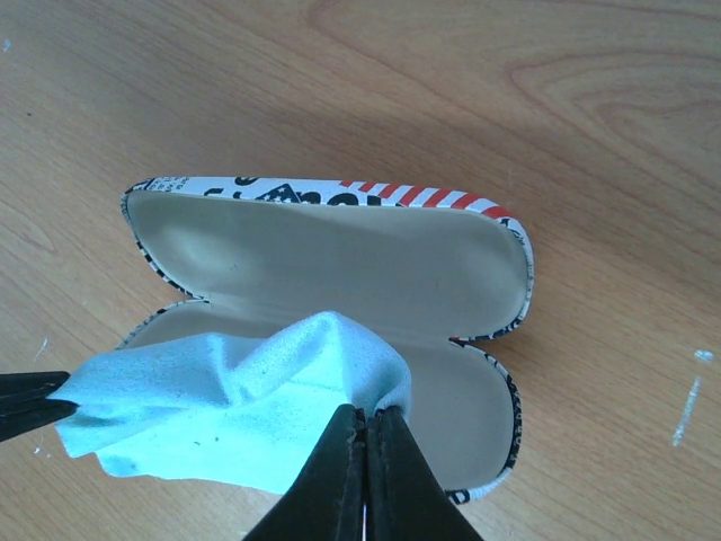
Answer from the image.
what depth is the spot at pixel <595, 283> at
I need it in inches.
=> It's about 6.0 in away.
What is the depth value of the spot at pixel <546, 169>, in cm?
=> Depth: 15.8 cm.
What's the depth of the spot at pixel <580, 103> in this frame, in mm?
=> 154 mm.
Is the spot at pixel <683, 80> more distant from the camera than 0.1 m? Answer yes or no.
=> yes
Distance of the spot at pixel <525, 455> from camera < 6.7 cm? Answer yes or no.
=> no
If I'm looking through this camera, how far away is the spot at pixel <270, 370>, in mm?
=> 117 mm from the camera.
